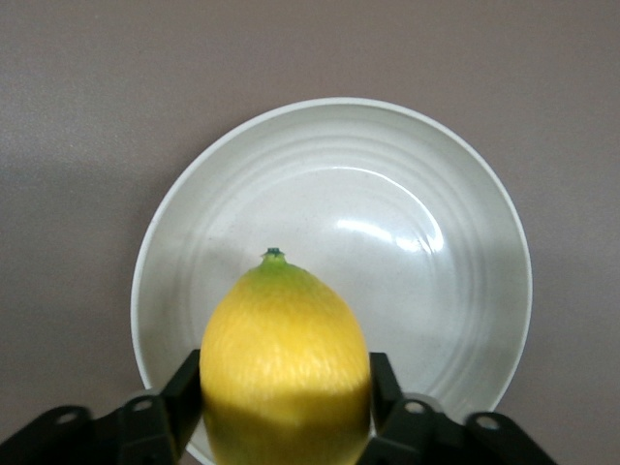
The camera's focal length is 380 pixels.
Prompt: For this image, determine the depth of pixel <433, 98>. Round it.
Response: 20 centimeters.

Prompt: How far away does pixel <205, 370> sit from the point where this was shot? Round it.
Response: 12 centimeters.

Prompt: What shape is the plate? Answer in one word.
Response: Round

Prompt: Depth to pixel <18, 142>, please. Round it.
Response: 17 centimeters.

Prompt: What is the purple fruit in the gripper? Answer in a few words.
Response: It's yellow, a lemon.

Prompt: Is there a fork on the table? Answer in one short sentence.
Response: No, there is no fork in view.

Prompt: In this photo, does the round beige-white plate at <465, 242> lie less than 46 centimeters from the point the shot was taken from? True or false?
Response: True.

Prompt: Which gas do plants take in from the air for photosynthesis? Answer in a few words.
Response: Carbon dioxide

